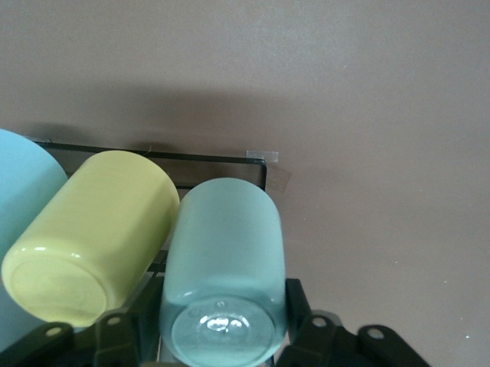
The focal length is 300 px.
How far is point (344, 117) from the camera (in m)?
0.270
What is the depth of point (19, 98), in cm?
25.9
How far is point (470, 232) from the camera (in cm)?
31.8
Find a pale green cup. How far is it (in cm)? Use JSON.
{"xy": [223, 270], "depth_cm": 12.8}
